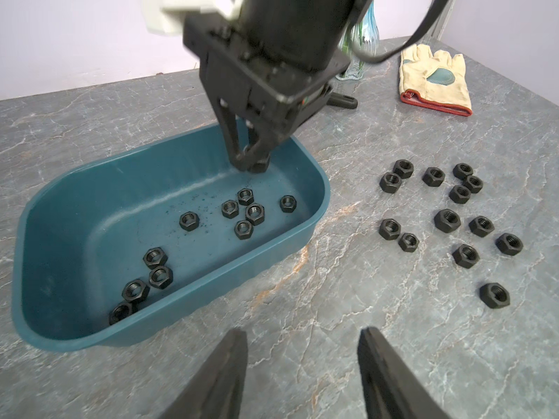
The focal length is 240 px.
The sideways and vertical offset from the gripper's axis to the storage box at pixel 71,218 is 222 millimetres to the left and 25 millimetres down.
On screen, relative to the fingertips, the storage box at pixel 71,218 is higher.
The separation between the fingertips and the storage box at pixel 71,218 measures 262 millimetres.
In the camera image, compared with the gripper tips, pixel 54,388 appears lower.
